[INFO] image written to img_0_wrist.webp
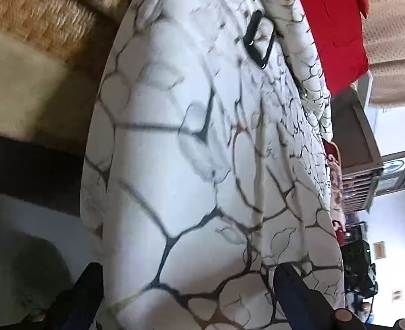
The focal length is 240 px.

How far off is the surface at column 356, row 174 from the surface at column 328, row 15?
about 851 mm
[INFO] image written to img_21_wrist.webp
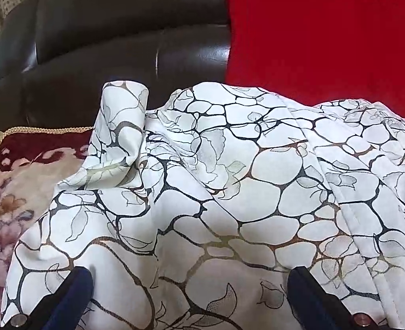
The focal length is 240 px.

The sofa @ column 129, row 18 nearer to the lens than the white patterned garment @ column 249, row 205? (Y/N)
N
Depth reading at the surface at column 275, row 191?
about 156 mm
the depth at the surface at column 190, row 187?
about 152 mm
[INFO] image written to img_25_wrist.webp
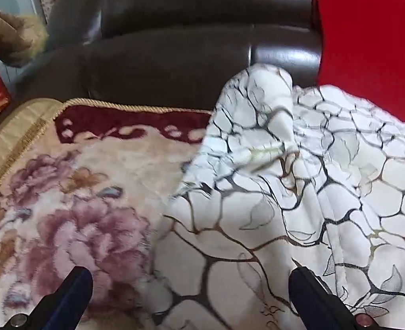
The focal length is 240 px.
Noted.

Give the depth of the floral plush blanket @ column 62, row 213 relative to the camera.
about 224 mm
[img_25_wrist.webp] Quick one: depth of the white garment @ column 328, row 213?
about 130 mm
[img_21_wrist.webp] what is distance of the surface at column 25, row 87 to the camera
about 452 mm
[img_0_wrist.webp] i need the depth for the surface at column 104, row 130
about 82 mm
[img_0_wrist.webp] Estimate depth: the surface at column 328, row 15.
about 676 mm
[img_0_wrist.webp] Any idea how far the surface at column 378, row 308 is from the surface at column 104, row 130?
about 5131 mm
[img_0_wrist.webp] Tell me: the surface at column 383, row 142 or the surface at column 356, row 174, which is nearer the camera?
the surface at column 356, row 174
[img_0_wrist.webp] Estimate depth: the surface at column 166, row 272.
about 71 mm
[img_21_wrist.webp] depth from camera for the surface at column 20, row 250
about 111 mm
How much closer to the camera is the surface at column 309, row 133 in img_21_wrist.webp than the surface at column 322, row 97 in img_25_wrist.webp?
31 mm
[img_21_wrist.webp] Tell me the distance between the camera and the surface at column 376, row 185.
about 135 mm
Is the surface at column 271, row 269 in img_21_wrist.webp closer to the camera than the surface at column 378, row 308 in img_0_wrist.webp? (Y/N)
Y
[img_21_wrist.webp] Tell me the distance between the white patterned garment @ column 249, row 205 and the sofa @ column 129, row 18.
about 477 mm
